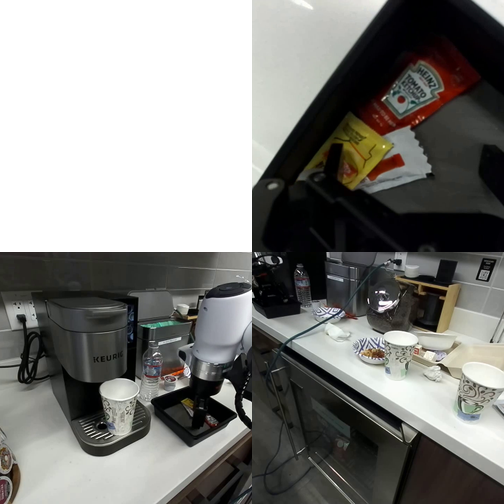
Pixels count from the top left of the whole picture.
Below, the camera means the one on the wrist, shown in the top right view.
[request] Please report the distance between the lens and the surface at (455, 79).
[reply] approx. 15.2 cm
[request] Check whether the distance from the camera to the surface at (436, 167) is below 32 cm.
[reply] yep
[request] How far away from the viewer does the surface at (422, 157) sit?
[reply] approx. 16.9 cm
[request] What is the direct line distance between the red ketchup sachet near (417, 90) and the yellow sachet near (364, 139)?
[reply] approx. 4.5 cm
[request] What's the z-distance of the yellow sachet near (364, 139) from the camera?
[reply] approx. 16.6 cm
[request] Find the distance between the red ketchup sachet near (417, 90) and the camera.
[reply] approx. 15.6 cm
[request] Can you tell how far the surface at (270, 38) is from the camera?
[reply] approx. 17.0 cm
